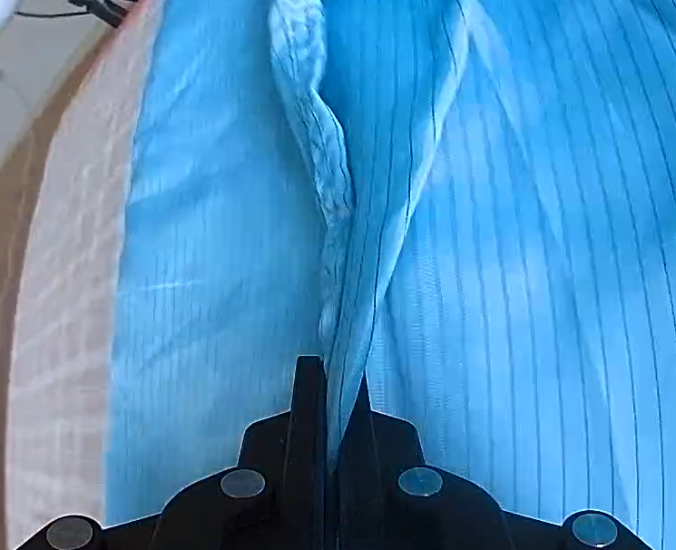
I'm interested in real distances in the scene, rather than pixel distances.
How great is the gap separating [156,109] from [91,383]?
6.46 inches

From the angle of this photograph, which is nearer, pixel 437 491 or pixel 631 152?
pixel 437 491

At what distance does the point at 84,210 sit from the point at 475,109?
0.333 metres

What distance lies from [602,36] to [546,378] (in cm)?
8.0

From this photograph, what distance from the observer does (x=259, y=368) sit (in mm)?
170

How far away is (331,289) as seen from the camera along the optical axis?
144 millimetres

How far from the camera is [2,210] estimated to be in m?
1.999

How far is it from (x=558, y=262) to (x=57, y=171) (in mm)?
502

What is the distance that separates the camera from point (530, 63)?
0.127 m

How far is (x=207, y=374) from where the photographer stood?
0.607ft

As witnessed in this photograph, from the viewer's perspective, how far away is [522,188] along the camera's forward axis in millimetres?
122

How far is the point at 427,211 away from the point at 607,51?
0.197ft

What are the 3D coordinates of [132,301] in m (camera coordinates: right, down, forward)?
(-0.087, 0.012, 0.226)

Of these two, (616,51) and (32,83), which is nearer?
(616,51)

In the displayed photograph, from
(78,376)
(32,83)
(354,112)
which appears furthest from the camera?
(32,83)

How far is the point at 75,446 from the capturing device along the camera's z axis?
0.307 m

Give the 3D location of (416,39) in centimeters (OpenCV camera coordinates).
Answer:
(2.2, -6.6, 14.7)

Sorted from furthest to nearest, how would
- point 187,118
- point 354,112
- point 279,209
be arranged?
1. point 187,118
2. point 279,209
3. point 354,112

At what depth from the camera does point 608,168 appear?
108 millimetres

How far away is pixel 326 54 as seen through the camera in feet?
0.538

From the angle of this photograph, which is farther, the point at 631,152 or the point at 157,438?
the point at 157,438

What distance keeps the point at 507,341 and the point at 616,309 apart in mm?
25

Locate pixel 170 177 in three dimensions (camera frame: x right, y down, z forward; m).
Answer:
(-0.073, -0.042, 0.233)
